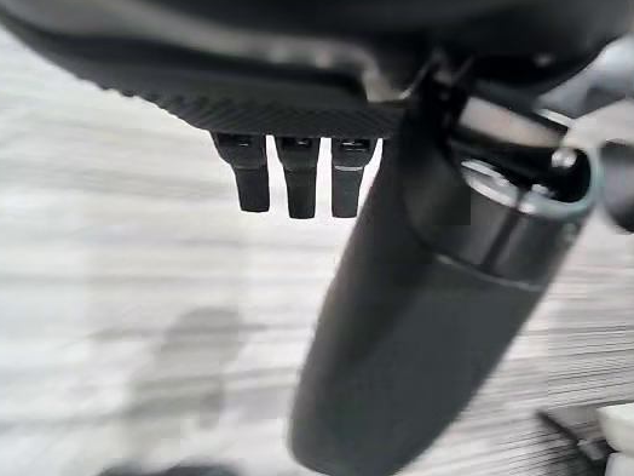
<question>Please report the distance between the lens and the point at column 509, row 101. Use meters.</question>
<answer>0.052 m</answer>
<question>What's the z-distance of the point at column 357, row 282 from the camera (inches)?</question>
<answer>2.6 in</answer>
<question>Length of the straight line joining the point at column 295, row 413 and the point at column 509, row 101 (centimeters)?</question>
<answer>8.2 cm</answer>
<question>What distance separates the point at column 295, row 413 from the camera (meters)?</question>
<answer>0.091 m</answer>
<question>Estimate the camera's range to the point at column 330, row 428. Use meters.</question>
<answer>0.081 m</answer>
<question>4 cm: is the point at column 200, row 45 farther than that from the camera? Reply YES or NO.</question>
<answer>YES</answer>
